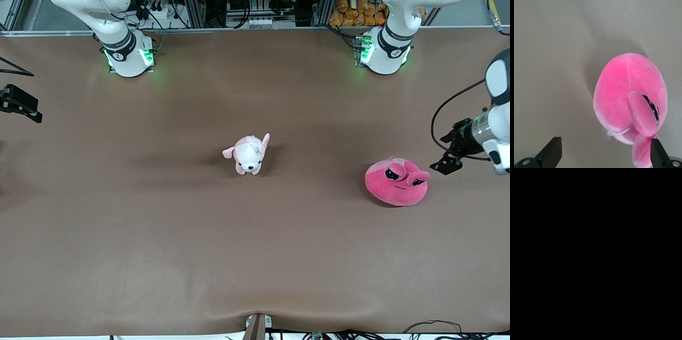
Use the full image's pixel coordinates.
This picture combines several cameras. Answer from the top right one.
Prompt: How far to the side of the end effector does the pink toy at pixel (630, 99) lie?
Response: 2.9 cm right, approximately.

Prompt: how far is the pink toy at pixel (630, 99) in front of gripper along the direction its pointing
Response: 3.8 cm in the pointing direction.

